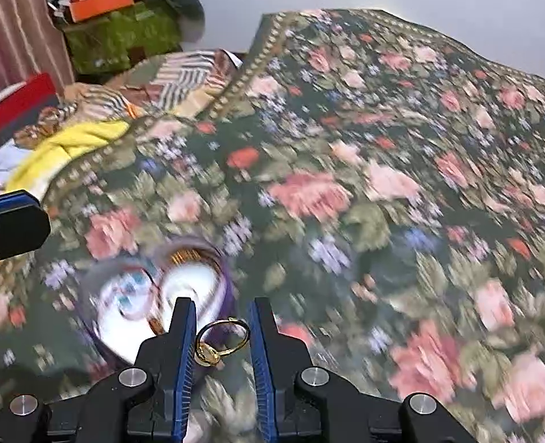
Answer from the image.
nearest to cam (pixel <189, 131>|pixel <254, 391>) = pixel <254, 391>
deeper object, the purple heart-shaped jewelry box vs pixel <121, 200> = pixel <121, 200>
